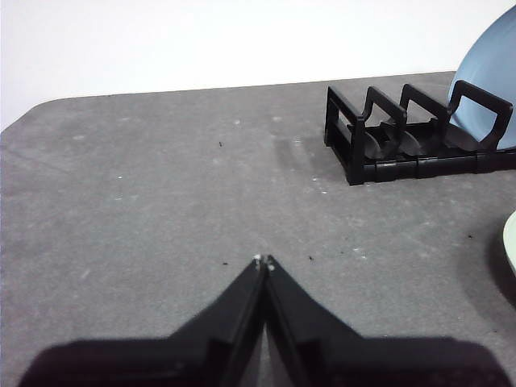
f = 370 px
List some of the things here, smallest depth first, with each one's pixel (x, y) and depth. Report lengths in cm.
1. black dish rack: [394, 149], 40.9 cm
2. light blue plate: [489, 64], 47.7 cm

